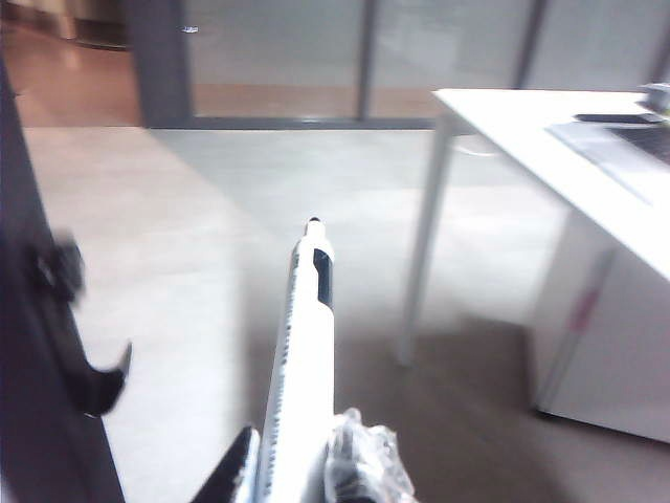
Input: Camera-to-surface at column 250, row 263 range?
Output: About 1.70 m
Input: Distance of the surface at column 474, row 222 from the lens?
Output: About 2.12 m
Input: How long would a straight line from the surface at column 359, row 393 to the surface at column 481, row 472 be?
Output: About 0.35 m
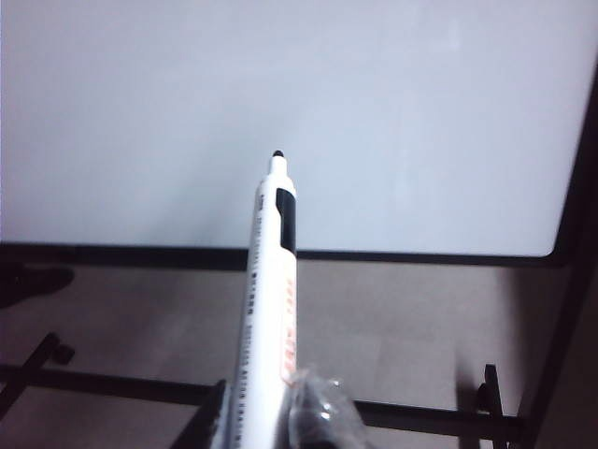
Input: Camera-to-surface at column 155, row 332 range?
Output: About 1.37 m
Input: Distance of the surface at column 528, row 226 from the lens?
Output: About 0.42 m
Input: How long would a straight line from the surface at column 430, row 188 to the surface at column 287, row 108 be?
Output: About 0.16 m
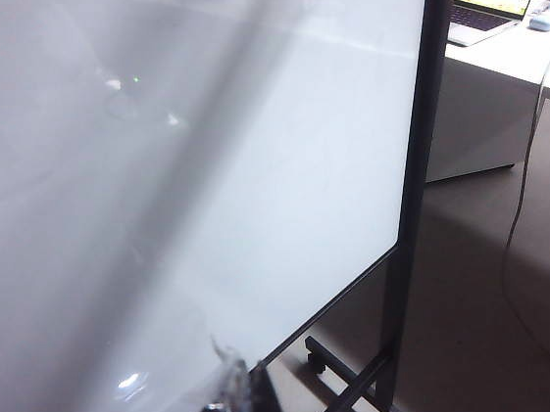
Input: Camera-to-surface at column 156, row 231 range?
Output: About 0.36 m
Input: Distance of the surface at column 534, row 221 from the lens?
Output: About 1.64 m
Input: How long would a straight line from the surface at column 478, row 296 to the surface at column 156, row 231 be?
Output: About 1.33 m
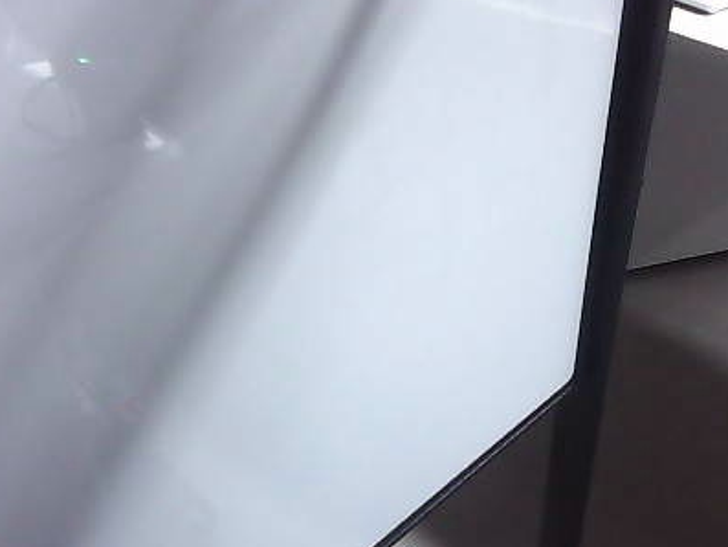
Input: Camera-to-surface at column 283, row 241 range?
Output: About 0.40 m
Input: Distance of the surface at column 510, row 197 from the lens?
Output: About 0.52 m
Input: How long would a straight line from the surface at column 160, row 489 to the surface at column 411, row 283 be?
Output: About 0.18 m
